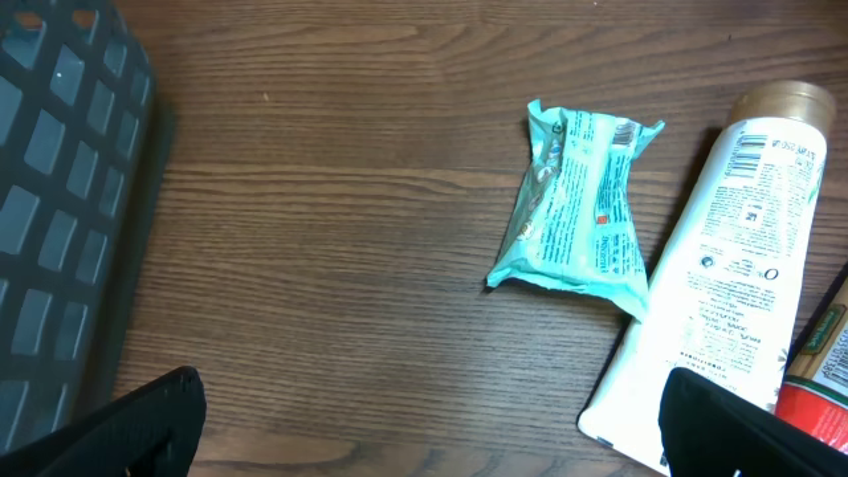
> What is the depth gap between the gripper fingertips and the gold cap at pixel (793,100), along the approach direction only?
[A] 0.26 m [B] 0.16 m [C] 0.10 m [D] 0.06 m
[B]
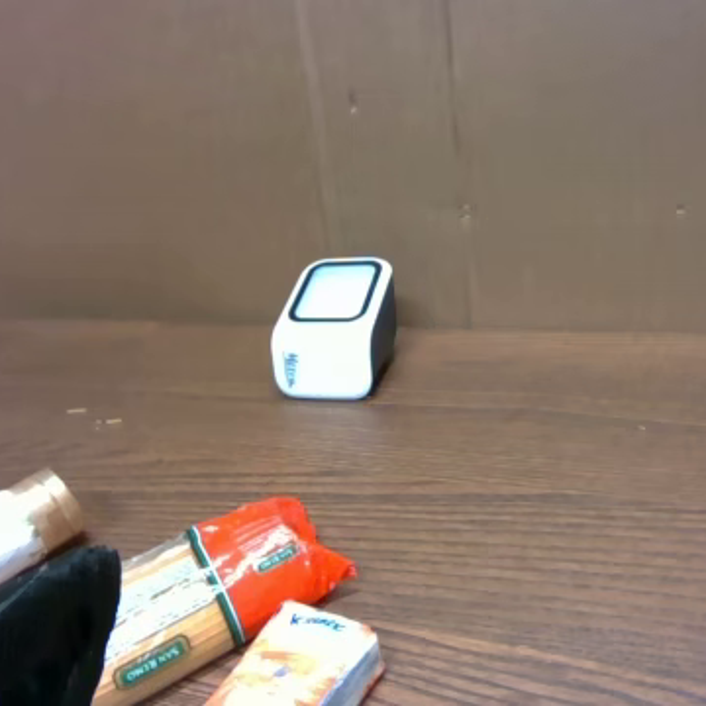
> What is the depth gap between the gripper fingertips and the spaghetti bag at pixel (210,585), along the approach direction only?
[A] 0.16 m [B] 0.27 m [C] 0.10 m
[A]
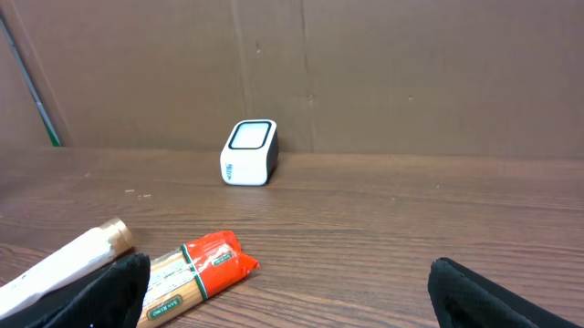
> What is the depth gap between the gripper fingertips and the spaghetti bag at pixel (202,268), along the approach direction only?
[A] 0.10 m [B] 0.06 m [C] 0.17 m
[C]
